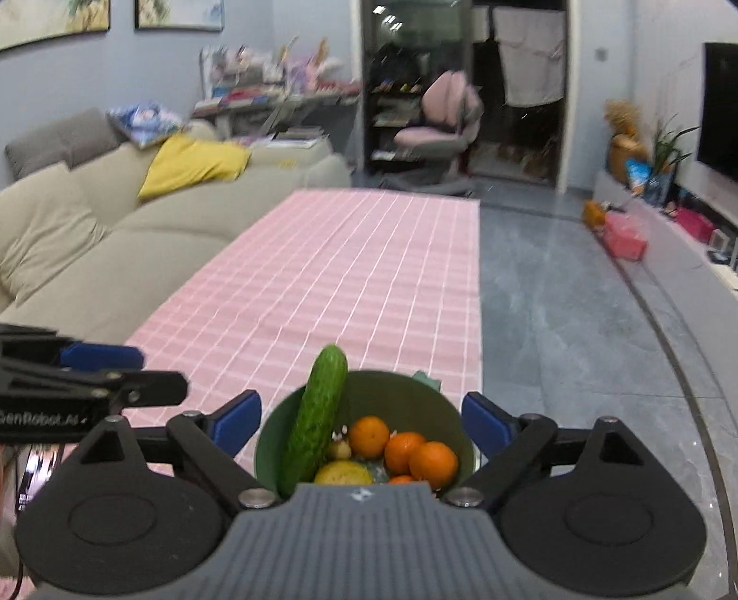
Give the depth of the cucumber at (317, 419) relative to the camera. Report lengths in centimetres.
The camera is 30.6 centimetres from the cucumber at (317, 419).
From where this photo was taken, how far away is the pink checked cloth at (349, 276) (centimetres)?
It's about 67.6 centimetres away.
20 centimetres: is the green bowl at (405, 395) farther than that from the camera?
Yes
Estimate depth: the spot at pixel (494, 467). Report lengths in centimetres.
6.7 centimetres or so.
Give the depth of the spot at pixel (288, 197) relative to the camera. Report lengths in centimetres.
Somewhere near 110.4 centimetres.
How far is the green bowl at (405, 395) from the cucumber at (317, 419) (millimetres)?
About 101 millimetres.
